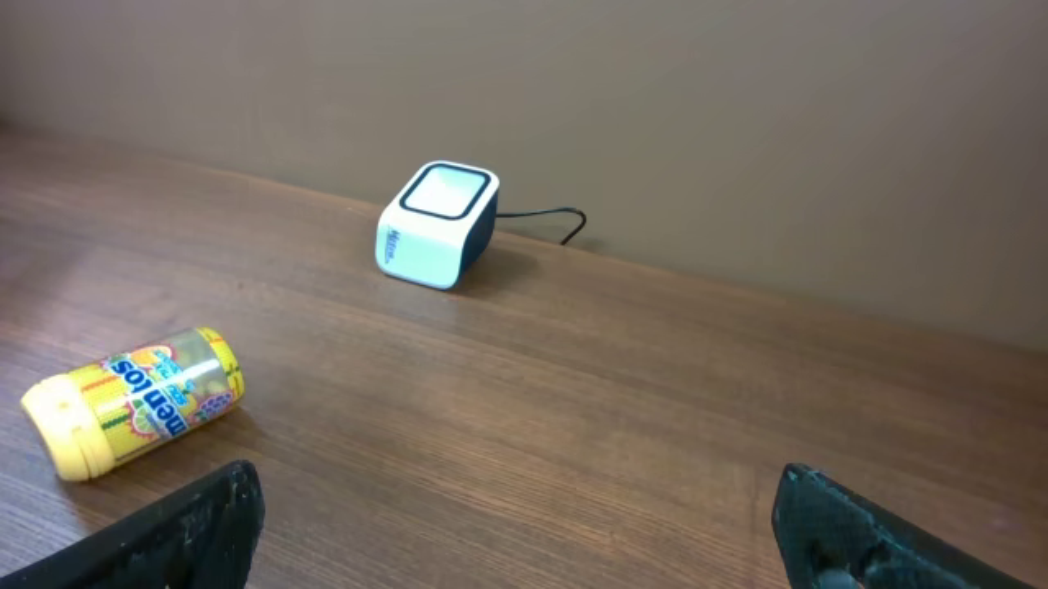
Would the pale yellow container go between two walls 2 cm apart? (yes/no)
Answer: no
Give me the range from the camera to the pale yellow container. Answer in a sentence.
Answer: From where the picture was taken, the pale yellow container is about 27.0 cm away.
